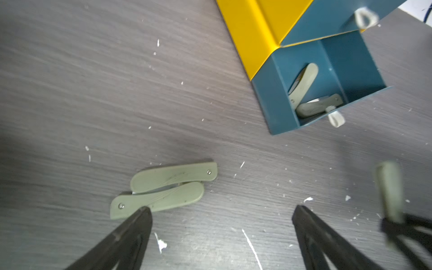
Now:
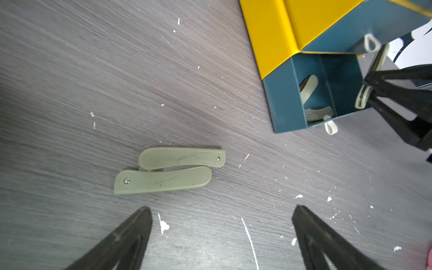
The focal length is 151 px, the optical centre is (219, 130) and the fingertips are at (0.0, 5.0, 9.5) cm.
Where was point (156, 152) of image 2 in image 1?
[146, 174]
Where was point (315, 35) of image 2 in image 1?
[290, 26]
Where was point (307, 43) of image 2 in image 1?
[284, 36]
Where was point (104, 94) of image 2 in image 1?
[96, 127]
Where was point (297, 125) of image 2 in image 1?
[290, 126]
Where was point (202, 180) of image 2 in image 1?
[194, 196]
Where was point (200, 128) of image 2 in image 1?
[189, 143]
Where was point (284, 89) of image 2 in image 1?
[271, 89]
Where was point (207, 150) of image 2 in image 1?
[196, 165]
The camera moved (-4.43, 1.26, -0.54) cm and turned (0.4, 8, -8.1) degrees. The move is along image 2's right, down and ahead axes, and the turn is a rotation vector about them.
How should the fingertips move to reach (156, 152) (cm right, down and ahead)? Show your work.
In image 1: (146, 174)
Lens distortion: small
Corrected for the turn = (146, 174) rotated by (-0.4, -8, 8.1) degrees = (112, 166)
Disparity in x = 112 - 156 = -44 px
Pixels from centre = 112 - 219 = -107 px
Depth = (focal length · move right - pixels from centre · move ahead) / disparity = (151 · (-4.43) - (-107) · (-0.54)) / (-44) = (-668.93 - 57.78) / (-44) = -726.71 / (-44) = 16.5 cm
Right of the camera = (x - centre x) · depth / focal length = (156 - 219) · 16.5 / 151 = -6.9 cm
Down from the camera = (y - centre y) · depth / focal length = (152 - 130) · 16.5 / 151 = 2.4 cm
From the fingertips = (right, down, depth) - fingertips = (-6.9, 2.4, 16.5) - (0.0, 5.0, 9.5) = (-6.9, -2.6, 7.0) cm
Between the fingers? no
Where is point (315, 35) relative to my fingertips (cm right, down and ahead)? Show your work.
In image 1: (290, 26)
Lens distortion: small
Corrected for the turn = (290, 26) rotated by (-0.4, -8, 8.1) degrees = (278, 42)
Disparity in x = 278 - 315 = -37 px
Pixels from centre = 278 - 219 = 59 px
Depth = (focal length · move right - pixels from centre · move ahead) / disparity = (151 · (-4.43) - 59 · (-0.54)) / (-37) = (-668.93 - (-31.86)) / (-37) = -637.07 / (-37) = 17.2 cm
Right of the camera ≈ 10.9 cm
Down from the camera ≈ -10.1 cm
From the fingertips = (right, down, depth) - fingertips = (10.9, -10.1, 17.2) - (0.0, 5.0, 9.5) = (10.9, -15.1, 7.7) cm
Between the fingers? no
